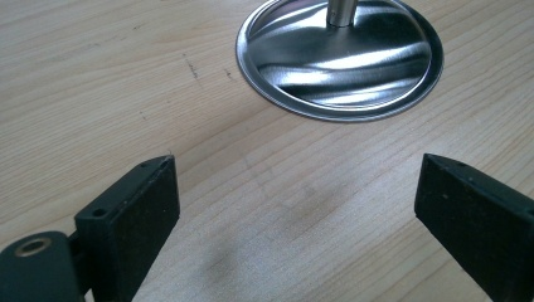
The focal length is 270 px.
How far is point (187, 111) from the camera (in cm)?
17.9
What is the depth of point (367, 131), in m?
0.164
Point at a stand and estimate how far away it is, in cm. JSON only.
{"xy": [340, 57], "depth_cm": 18.7}
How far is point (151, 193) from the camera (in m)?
0.076
